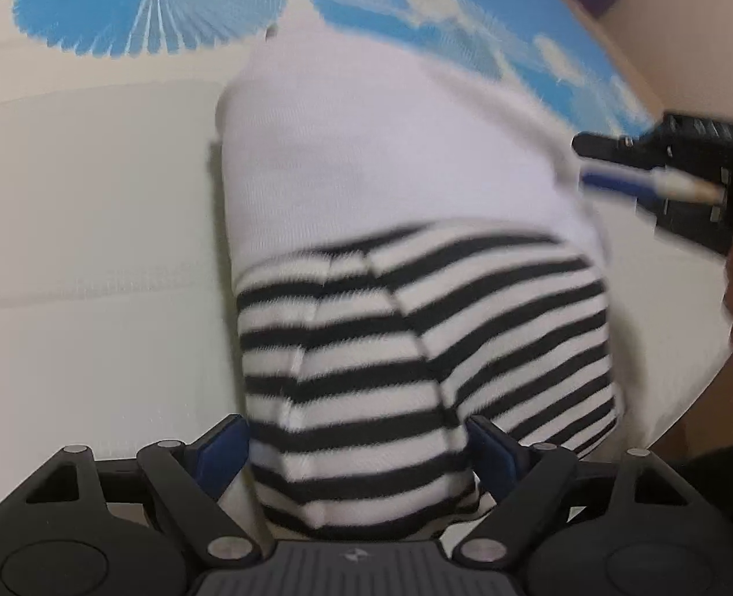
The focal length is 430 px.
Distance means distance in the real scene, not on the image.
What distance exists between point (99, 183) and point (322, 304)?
14.9cm

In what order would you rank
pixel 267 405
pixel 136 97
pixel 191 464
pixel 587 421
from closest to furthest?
pixel 191 464, pixel 267 405, pixel 587 421, pixel 136 97

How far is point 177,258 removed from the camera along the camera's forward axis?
0.646 feet

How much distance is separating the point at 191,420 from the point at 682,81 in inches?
63.95

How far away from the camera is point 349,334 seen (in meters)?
0.140

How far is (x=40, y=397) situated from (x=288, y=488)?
118 millimetres

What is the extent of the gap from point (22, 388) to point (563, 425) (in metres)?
0.241

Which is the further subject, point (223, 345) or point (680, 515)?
point (223, 345)

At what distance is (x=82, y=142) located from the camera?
0.634 ft

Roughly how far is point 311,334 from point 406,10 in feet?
1.579

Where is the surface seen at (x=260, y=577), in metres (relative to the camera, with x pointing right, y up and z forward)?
(-0.015, -0.040, 0.051)

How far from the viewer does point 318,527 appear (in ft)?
0.395

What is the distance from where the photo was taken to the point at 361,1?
40.9cm

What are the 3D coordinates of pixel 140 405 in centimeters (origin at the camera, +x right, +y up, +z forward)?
(-9.7, -4.5, 16.2)

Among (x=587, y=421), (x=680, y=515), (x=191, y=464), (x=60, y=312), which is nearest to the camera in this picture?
(x=680, y=515)

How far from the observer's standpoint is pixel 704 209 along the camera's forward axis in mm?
216

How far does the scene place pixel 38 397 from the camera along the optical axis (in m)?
0.141

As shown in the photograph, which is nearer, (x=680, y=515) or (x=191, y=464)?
(x=680, y=515)

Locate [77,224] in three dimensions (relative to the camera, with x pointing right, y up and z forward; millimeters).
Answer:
(-144, 39, 177)

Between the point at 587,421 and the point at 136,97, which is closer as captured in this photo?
the point at 587,421

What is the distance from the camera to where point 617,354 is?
0.335m

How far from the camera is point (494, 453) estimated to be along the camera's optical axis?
0.111 metres

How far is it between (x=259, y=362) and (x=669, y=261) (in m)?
0.599
